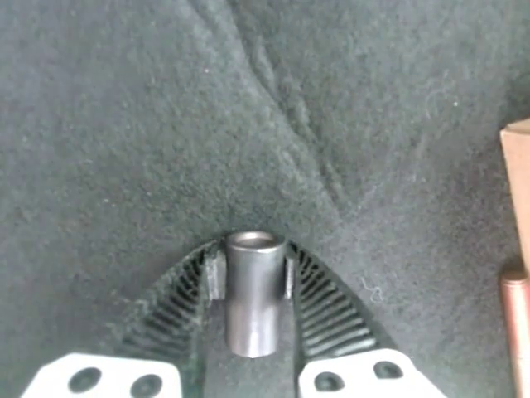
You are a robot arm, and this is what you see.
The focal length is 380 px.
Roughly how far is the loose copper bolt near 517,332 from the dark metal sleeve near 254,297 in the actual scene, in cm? 12.1
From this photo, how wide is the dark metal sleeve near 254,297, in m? 0.020
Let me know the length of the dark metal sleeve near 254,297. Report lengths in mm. 41
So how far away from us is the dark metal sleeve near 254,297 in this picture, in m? 0.118
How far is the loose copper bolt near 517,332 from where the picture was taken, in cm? 15.9
